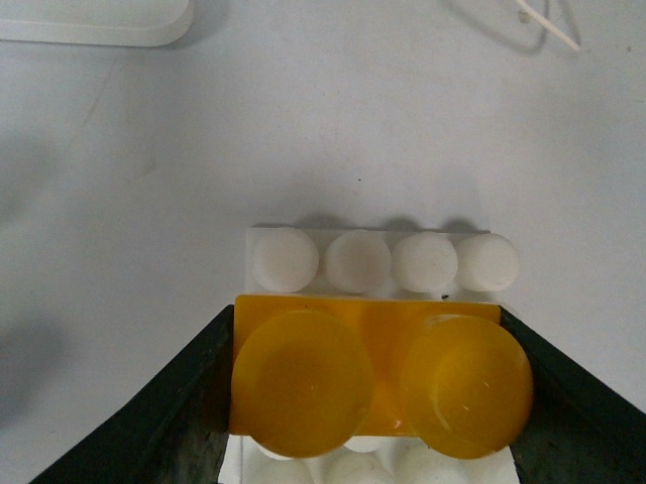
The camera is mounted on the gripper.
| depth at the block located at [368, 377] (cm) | 7.6 |
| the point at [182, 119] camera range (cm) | 18.6 |
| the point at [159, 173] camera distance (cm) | 17.9 |
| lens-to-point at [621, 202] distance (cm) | 23.7 |
